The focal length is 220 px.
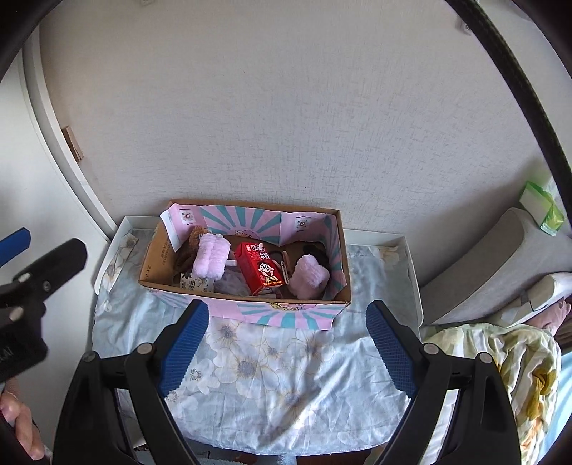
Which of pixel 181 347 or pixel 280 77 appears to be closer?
pixel 181 347

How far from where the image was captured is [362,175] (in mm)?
301

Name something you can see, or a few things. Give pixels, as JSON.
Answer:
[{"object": "white tray-like tabletop", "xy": [410, 257]}]

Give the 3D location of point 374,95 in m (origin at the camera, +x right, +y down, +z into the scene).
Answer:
(0.102, -0.168, 0.196)

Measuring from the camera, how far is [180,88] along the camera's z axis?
7.89 inches

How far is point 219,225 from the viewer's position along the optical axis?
0.388 metres

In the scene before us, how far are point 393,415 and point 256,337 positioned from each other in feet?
0.973

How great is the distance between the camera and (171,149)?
0.278m

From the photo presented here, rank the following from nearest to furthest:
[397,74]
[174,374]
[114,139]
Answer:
[174,374] → [397,74] → [114,139]

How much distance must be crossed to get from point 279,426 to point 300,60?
1.626 feet

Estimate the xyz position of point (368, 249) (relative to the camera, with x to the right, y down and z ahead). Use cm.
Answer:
(17.3, 1.5, 43.7)

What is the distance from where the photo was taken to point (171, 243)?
0.356 meters

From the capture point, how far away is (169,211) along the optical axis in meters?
0.340

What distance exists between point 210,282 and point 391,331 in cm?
29.5

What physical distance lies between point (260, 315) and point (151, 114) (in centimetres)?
33.1

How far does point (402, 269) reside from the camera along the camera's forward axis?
402mm

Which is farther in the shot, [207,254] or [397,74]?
[207,254]

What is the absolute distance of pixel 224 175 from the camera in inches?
12.44
